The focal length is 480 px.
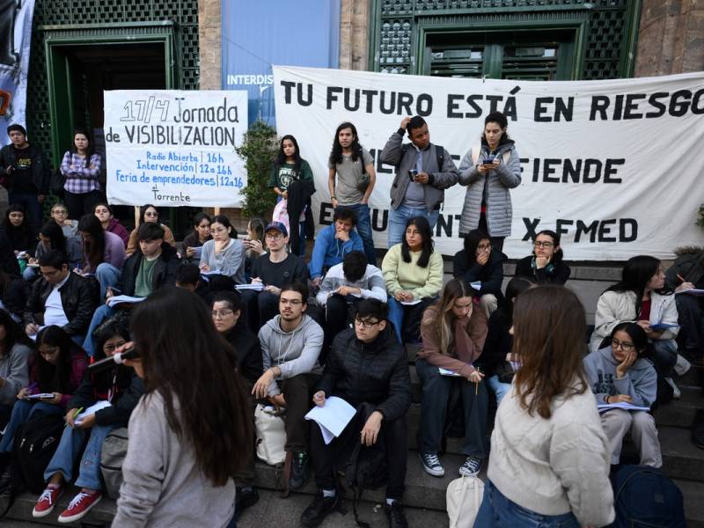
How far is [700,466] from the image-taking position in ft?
11.3

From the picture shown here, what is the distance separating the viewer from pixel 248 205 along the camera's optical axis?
6.57m

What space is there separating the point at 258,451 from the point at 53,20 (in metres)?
8.06

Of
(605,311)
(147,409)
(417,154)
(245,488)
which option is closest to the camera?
(147,409)

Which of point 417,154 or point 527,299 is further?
point 417,154

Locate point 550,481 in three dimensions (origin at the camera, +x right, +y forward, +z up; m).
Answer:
(0.67, 1.62, -0.74)

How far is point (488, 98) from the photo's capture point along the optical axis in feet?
19.5

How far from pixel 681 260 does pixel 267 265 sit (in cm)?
401

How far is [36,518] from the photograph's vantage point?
10.6 feet

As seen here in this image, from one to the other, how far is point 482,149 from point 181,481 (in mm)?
4157

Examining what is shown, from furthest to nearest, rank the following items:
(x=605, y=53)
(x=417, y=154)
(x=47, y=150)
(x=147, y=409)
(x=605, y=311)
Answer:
(x=47, y=150) → (x=605, y=53) → (x=417, y=154) → (x=605, y=311) → (x=147, y=409)

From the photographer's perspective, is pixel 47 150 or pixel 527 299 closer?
pixel 527 299

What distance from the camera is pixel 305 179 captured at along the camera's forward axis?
5.91m

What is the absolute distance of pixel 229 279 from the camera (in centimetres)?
487

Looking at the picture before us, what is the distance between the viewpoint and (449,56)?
280 inches

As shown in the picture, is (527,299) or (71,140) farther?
(71,140)

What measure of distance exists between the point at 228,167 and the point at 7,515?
4743mm

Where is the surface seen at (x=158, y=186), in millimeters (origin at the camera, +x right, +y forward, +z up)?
(-2865, 7046, 1155)

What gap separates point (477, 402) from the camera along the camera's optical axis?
343cm

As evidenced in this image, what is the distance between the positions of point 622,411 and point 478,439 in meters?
0.97

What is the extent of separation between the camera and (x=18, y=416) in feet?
11.5

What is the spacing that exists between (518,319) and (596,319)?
270cm

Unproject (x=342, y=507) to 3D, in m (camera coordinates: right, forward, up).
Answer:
(-0.06, 3.24, -1.65)
